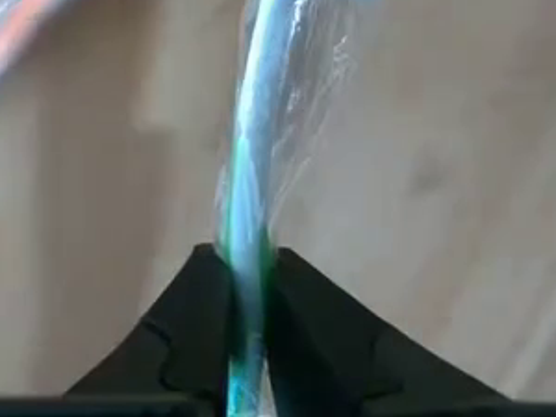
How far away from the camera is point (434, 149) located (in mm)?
164

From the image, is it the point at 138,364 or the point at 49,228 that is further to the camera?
the point at 49,228

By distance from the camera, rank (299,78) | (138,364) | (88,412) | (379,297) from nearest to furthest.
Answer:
(88,412) < (138,364) < (299,78) < (379,297)

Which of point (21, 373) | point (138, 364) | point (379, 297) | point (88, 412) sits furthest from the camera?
point (21, 373)

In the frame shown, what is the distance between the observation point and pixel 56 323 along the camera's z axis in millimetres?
207

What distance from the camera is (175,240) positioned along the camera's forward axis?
0.610 feet

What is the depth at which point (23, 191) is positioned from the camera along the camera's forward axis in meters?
0.185

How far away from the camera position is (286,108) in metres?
0.164

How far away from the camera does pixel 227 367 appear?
0.226 feet

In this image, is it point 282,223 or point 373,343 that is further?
point 282,223

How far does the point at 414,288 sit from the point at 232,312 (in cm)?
10.4

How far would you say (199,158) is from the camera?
173 millimetres

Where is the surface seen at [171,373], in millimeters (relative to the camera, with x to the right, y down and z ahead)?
(-11, 17, 63)

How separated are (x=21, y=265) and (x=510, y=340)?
0.511 feet

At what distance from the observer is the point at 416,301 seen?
0.184m

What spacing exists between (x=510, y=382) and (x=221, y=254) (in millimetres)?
127

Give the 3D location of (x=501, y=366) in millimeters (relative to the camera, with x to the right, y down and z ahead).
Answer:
(65, 46, 190)

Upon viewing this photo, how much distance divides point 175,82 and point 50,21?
0.040m

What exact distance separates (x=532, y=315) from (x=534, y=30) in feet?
0.261

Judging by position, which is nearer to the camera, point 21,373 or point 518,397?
point 518,397

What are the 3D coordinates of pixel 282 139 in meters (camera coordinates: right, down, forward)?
(0.001, -0.019, 0.168)

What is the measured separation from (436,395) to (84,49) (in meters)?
0.139

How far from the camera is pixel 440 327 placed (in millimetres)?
187
